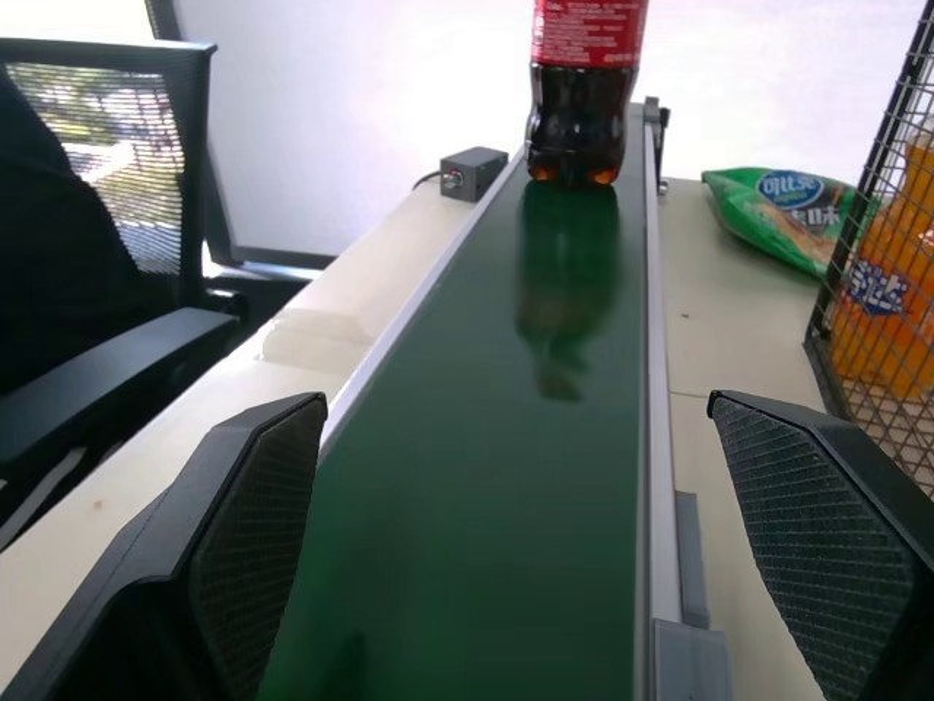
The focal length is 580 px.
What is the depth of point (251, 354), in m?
0.33
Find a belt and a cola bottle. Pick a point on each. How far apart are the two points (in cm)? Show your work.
Belt: pixel (496, 440), depth ≈ 15.0 cm
Cola bottle: pixel (585, 88), depth ≈ 30.6 cm
Gap across the image ≈ 17.4 cm
Depth gap = 30.6 − 15.0 = 15.6 cm
Distance = √(gap across the image² + depth gap²) = √(17.4² + 15.6²) = 23.4 cm
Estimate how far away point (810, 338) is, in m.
0.32
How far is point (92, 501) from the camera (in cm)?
23.3
